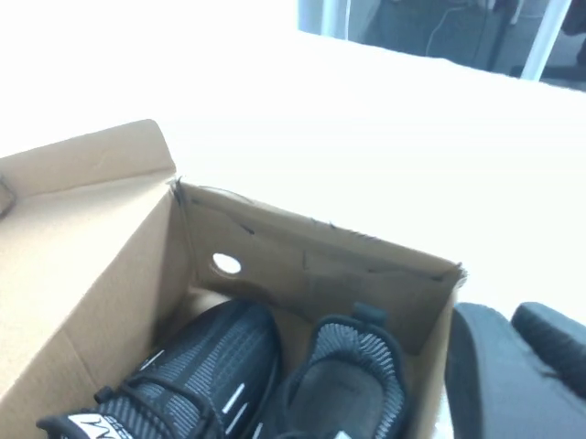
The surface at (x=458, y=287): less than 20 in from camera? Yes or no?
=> yes
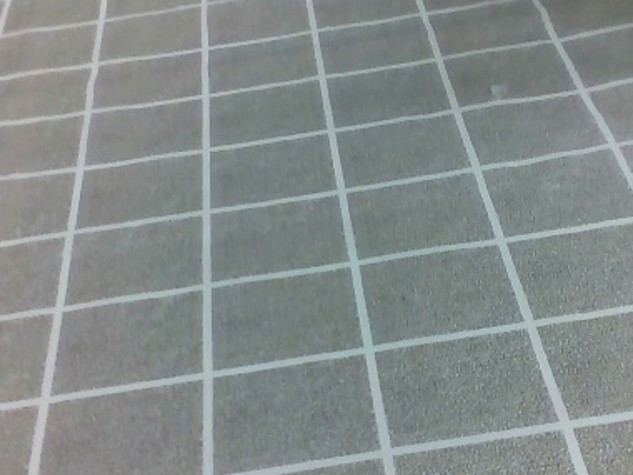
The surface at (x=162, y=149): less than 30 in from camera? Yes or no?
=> yes
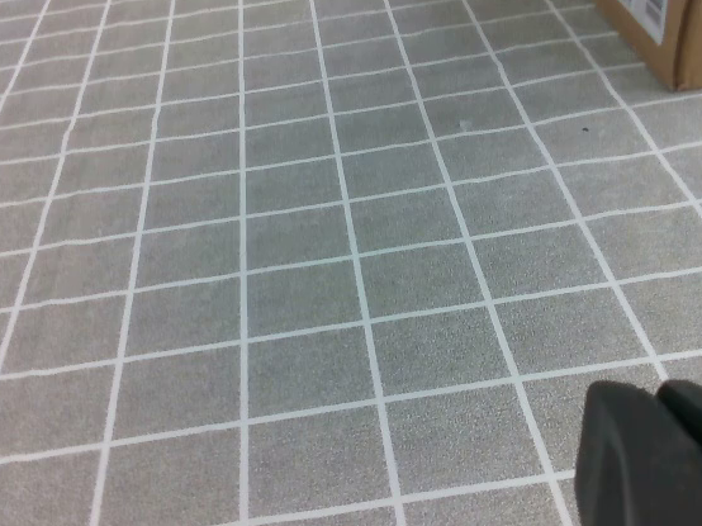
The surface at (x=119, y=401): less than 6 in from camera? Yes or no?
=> no
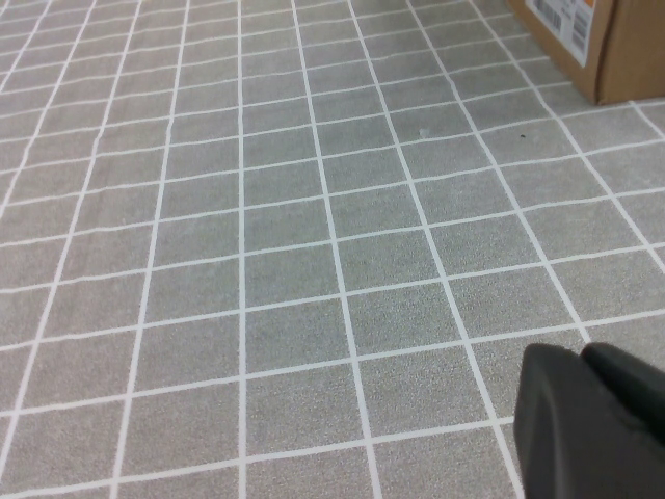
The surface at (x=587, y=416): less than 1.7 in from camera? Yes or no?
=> no
